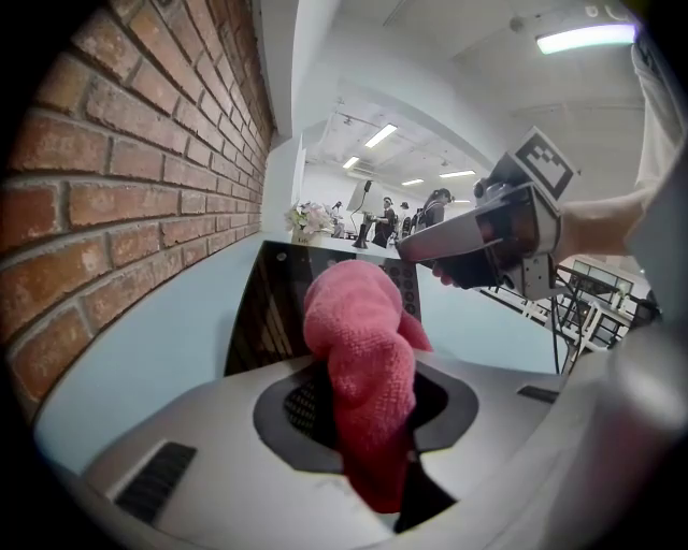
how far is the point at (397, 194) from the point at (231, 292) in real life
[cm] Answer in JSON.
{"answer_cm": 537.8}

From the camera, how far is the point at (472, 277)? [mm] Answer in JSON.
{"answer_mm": 157}

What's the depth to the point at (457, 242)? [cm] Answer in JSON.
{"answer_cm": 11.9}

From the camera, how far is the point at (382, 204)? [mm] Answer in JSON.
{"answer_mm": 808}

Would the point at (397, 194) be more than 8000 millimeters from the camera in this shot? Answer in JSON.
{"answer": false}

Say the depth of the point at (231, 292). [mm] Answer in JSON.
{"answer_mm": 236}

